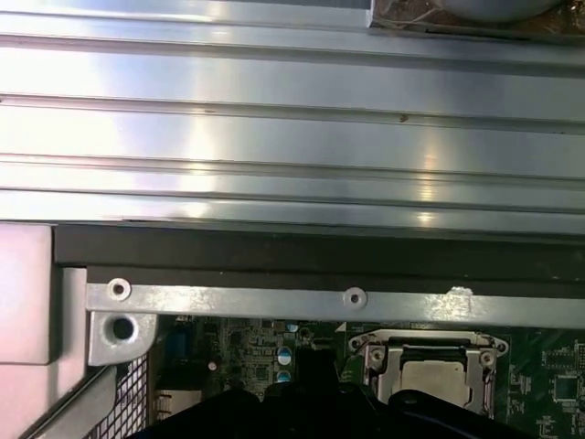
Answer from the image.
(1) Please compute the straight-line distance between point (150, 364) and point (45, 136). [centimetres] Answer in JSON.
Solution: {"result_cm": 17.0}
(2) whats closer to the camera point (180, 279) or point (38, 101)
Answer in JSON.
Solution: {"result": "point (180, 279)"}
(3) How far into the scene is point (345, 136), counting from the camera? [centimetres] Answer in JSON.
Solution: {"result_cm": 25.2}
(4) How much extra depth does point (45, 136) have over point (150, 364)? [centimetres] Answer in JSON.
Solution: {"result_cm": 5.2}
